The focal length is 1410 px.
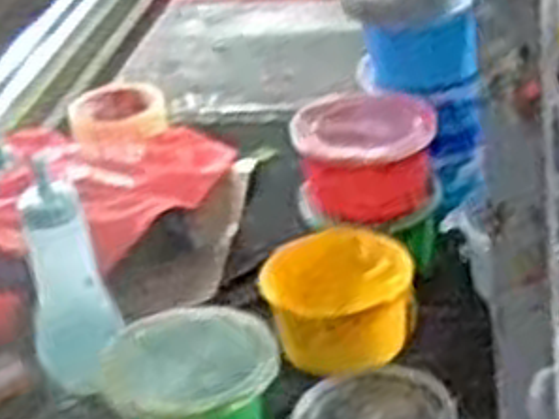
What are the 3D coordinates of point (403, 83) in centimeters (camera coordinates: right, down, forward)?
(9.6, -9.7, 108.3)

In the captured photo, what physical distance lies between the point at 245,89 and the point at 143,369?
58.4 centimetres

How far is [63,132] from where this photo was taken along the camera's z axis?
1.328m

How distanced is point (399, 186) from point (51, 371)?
0.292 meters

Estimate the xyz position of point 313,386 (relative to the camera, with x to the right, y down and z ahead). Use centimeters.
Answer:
(2.4, 12.7, 101.0)

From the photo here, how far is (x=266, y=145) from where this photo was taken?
134.1cm

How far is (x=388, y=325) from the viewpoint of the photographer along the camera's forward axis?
3.329 feet

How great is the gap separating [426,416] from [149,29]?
0.700 meters

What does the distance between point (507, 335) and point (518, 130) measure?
0.109m

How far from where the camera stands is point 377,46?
1090mm

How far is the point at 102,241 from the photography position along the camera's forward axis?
1.112 meters

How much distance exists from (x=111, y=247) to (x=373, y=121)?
0.228 metres

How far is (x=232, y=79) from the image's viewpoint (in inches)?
58.53

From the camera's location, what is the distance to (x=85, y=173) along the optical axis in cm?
117.1

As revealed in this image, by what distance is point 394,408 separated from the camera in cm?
97.8

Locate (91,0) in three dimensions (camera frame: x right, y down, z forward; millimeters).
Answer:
(-215, -239, 1629)

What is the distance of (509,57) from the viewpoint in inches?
22.35
